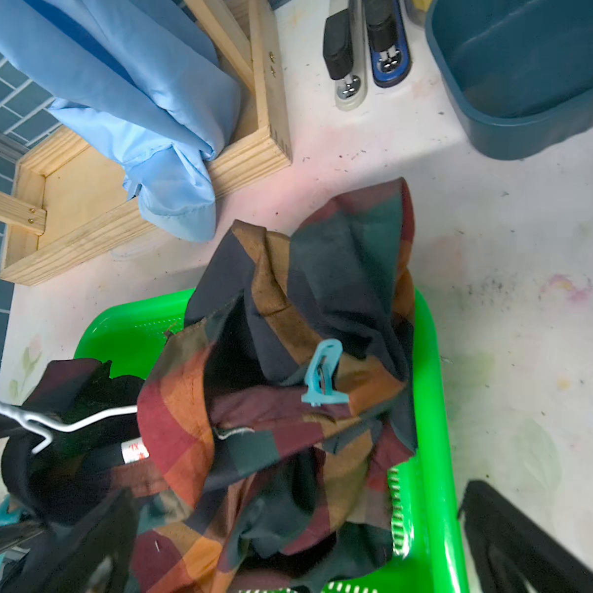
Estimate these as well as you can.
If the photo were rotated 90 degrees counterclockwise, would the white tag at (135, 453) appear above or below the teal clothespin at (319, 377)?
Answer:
Below
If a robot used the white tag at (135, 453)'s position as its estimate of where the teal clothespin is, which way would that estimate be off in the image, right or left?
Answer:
Left
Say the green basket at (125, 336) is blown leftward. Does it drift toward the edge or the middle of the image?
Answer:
The edge
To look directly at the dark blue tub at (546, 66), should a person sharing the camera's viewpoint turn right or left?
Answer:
Right
